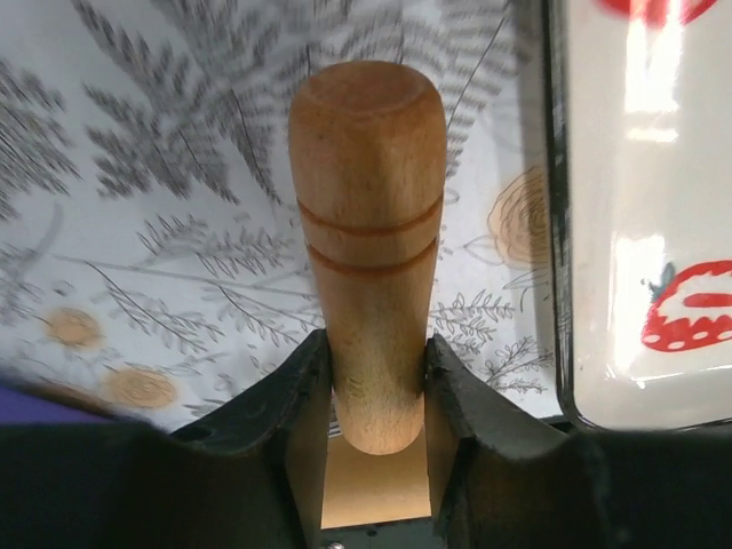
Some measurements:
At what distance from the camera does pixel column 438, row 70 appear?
0.126 metres
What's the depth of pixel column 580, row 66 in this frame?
0.125 metres
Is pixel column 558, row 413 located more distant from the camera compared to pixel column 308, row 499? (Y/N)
Y
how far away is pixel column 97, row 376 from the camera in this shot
0.202 metres
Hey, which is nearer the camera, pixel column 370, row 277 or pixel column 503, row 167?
Pixel column 370, row 277
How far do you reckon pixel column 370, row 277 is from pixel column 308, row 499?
0.042 metres
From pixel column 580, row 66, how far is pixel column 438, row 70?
0.037 metres
